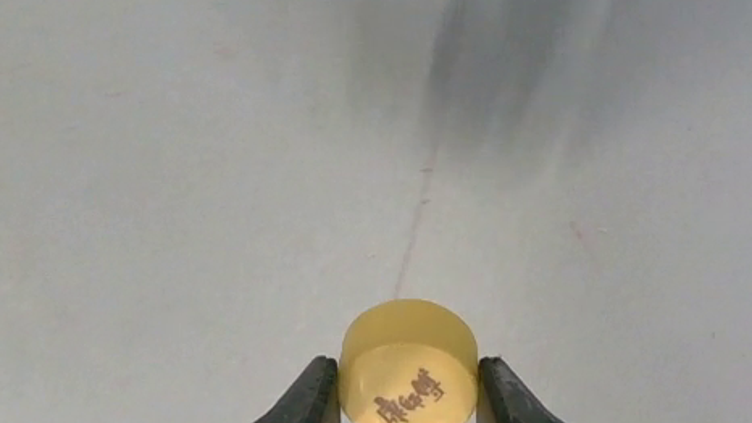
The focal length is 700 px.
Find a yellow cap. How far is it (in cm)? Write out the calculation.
Pixel: (409, 351)
Opposite edges: (339, 372), (476, 372)
Apparent size = 476 - 339 = 137 px
True size ≈ 2.7 cm
Distance = focal length × true size / apparent size = 700 × 2.7 / 137 = 13.8 cm
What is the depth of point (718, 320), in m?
0.182
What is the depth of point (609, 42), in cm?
15.4
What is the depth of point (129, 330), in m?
0.213
